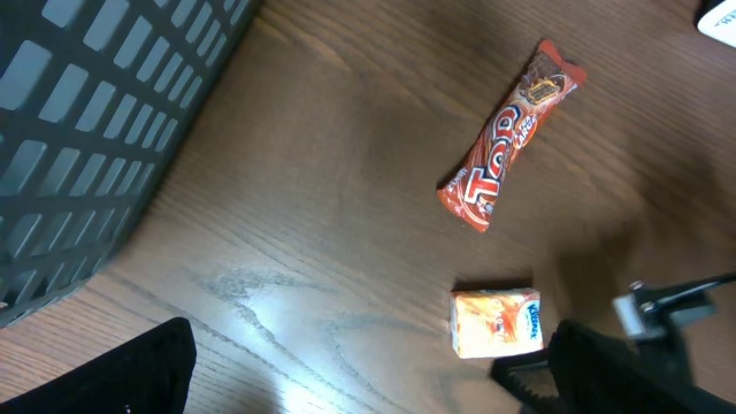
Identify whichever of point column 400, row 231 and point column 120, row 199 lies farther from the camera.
Point column 400, row 231
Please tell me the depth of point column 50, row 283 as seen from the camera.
22.9 cm
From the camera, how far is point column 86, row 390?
6.4 cm
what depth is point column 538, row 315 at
31.3 cm
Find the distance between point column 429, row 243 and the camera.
34.1 cm
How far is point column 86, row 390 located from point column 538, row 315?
32.0 cm
